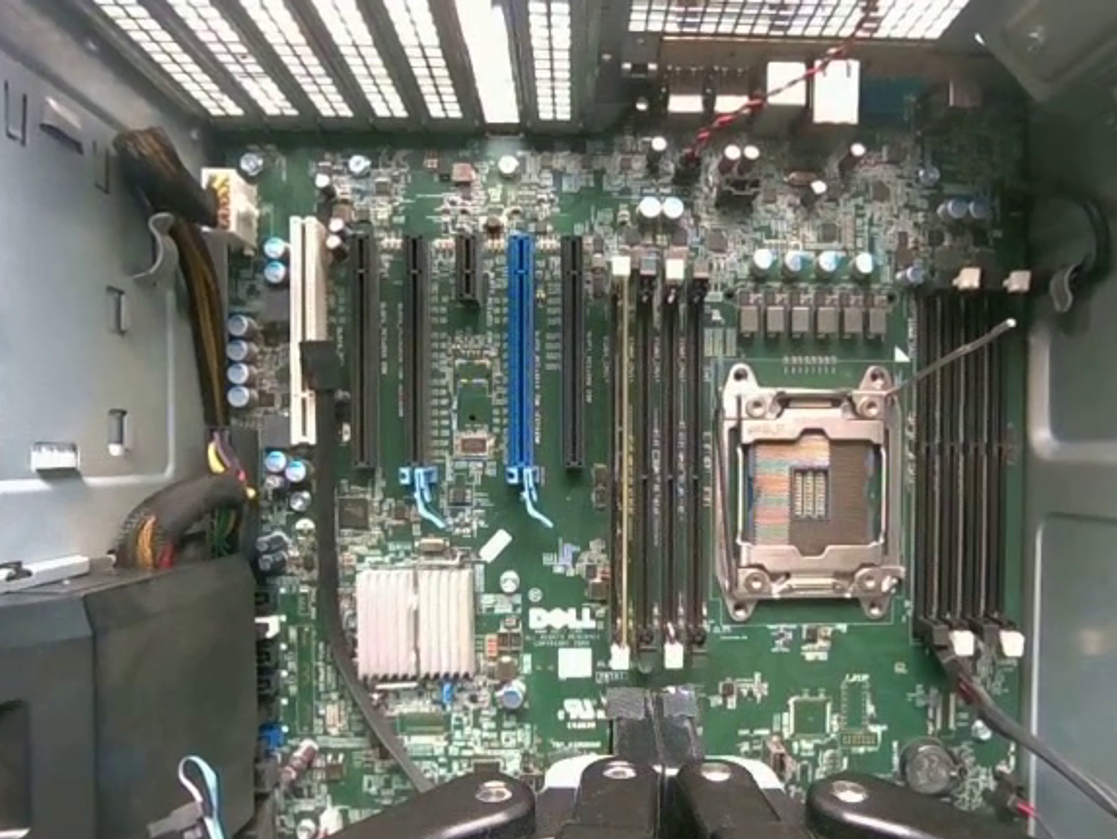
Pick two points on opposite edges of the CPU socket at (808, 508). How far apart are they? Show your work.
Real size ≈ 8.5 cm
Edges: (808, 390), (808, 598)
Size in pixels = 598 - 390 = 208 px
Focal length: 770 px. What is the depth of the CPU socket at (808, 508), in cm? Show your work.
Distance from the camera = focal length * real size / size in pixels = 770 * 8.5 / 208 = 31.5 cm
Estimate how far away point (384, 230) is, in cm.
30.6
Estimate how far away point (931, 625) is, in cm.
30.5
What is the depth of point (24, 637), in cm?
17.6
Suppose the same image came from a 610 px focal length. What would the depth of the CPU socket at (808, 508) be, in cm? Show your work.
Distance from the camera = focal length * real size / size in pixels = 610 * 8.5 / 208 = 24.9 cm
